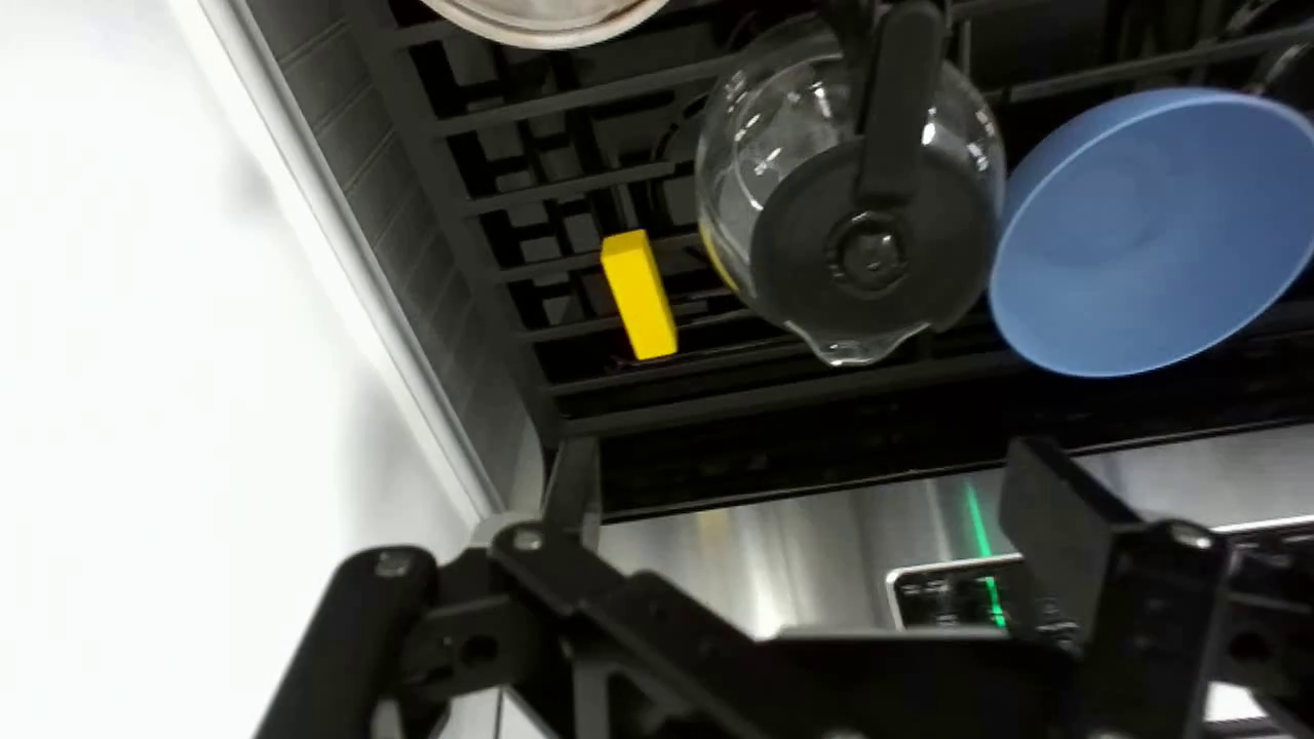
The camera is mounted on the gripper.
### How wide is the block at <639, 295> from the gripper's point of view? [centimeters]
3.2 cm

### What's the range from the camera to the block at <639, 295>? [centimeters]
46.8 cm

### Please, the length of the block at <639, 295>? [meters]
0.086 m

